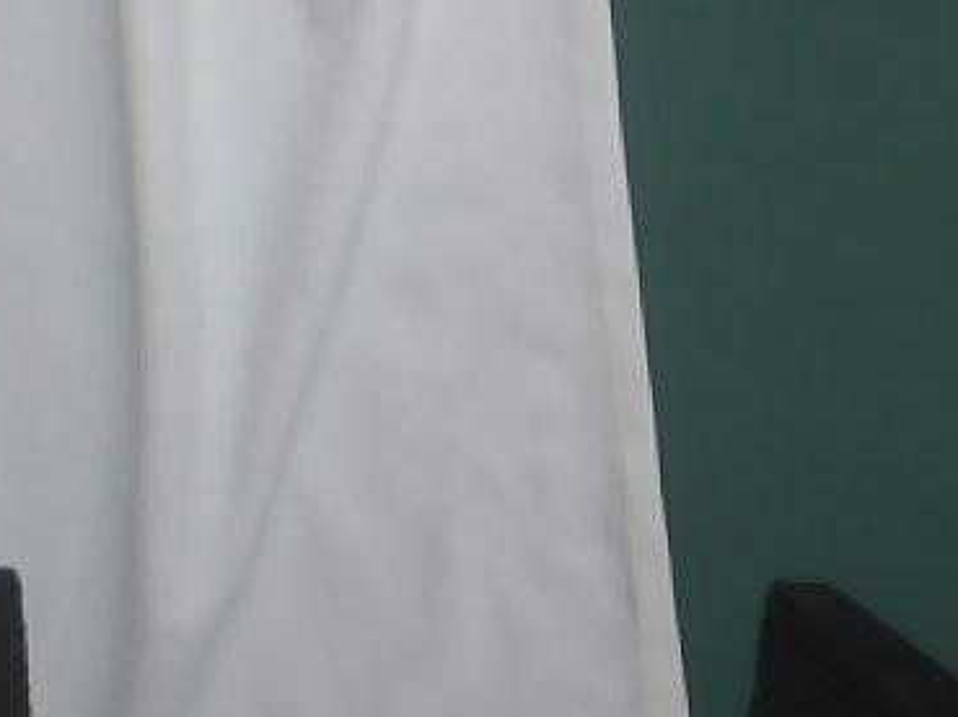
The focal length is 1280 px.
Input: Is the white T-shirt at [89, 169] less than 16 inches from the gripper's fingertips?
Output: yes
